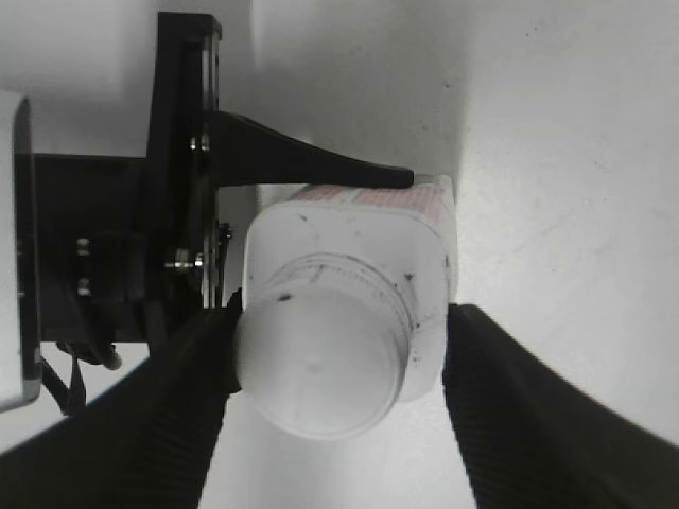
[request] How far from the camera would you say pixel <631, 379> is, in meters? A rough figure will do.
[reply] Around 0.23 meters.
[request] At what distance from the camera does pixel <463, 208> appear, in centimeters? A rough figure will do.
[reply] Around 22 centimeters.
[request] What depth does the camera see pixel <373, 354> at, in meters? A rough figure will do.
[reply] Around 0.11 meters.
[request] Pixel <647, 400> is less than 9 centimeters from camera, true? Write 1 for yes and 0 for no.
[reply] 0
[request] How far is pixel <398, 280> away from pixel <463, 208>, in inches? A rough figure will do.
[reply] Around 4 inches.
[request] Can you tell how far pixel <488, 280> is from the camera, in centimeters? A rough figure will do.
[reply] Around 23 centimeters.
